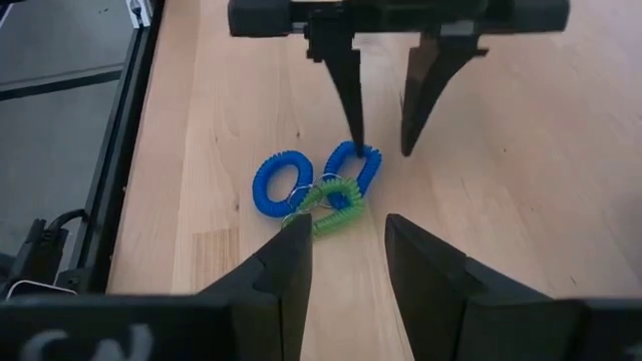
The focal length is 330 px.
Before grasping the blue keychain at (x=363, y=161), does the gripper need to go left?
No.
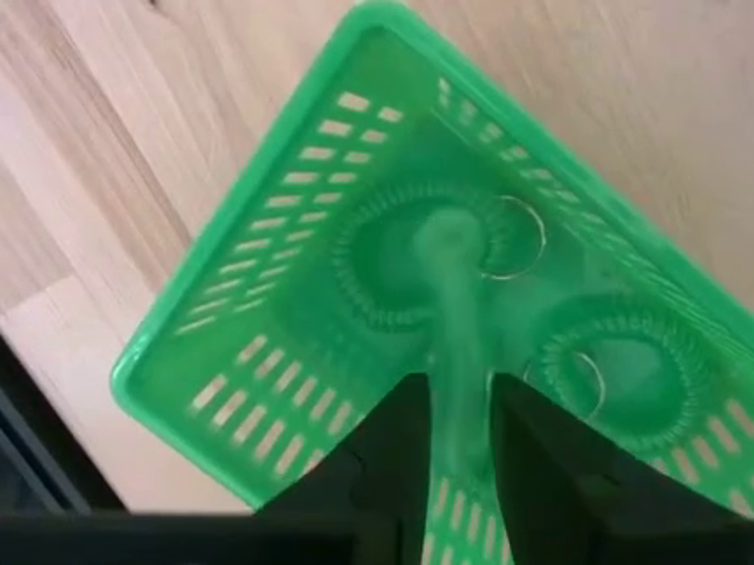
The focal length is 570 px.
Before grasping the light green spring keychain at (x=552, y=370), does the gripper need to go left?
No.
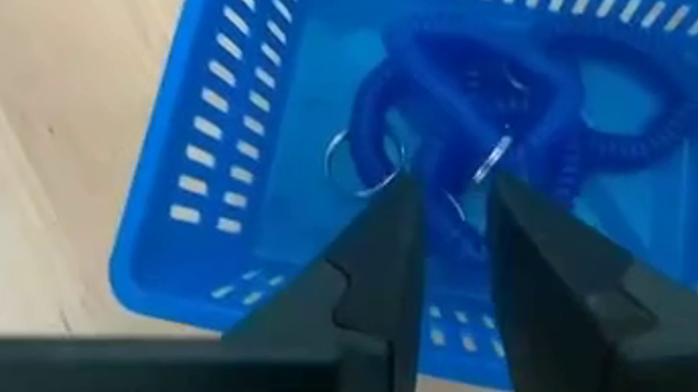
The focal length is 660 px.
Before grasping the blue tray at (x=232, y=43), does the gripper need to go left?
Yes.
